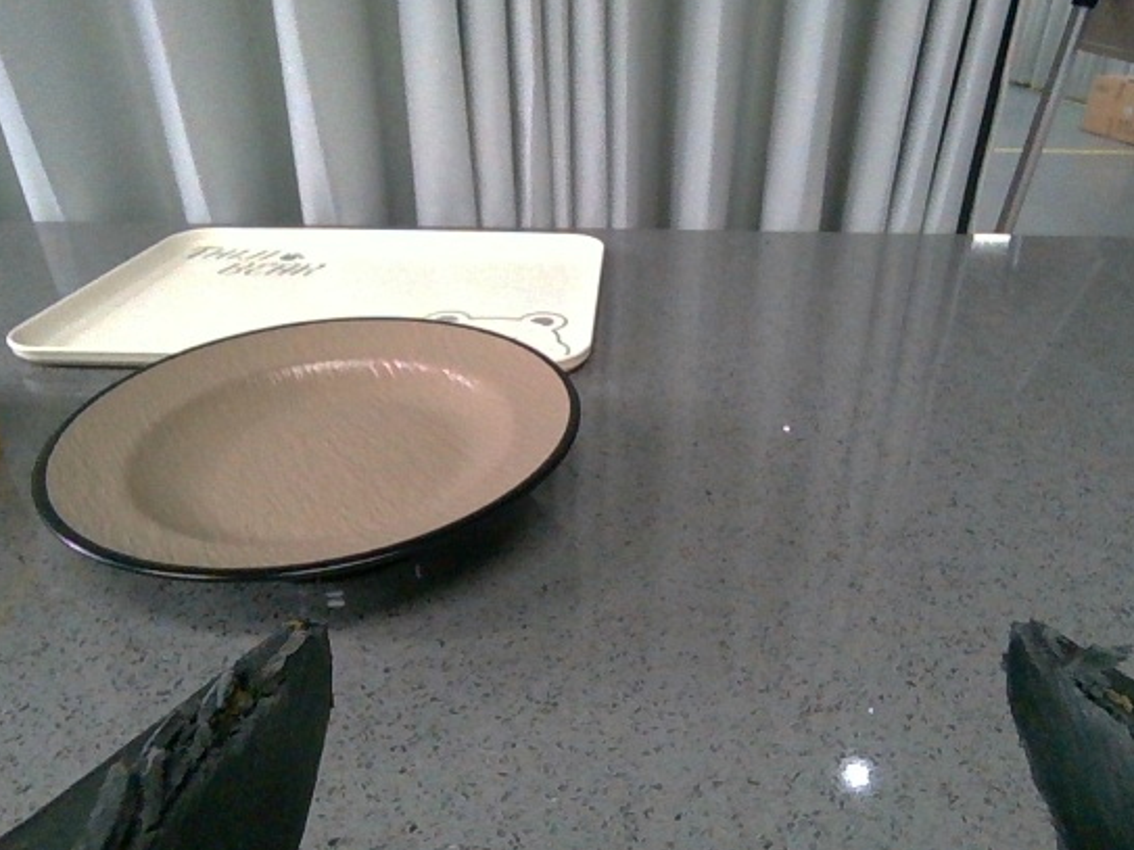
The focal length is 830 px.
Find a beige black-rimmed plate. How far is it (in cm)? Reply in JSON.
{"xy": [293, 452], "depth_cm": 38.8}
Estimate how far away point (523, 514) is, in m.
0.387
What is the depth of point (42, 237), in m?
0.793
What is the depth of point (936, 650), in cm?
30.8
